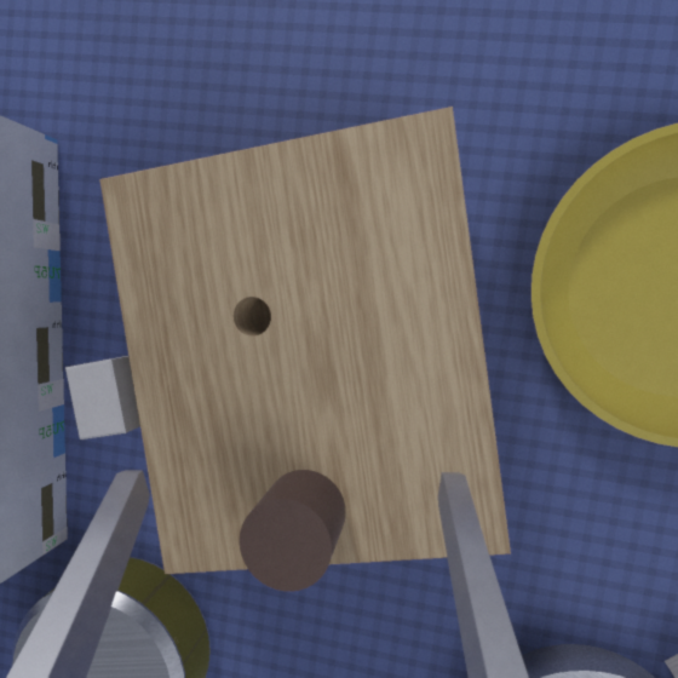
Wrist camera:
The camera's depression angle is 79 deg.
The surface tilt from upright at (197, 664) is 0 deg.
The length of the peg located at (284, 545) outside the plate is 0.03 m.
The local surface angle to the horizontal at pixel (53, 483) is 90 deg.
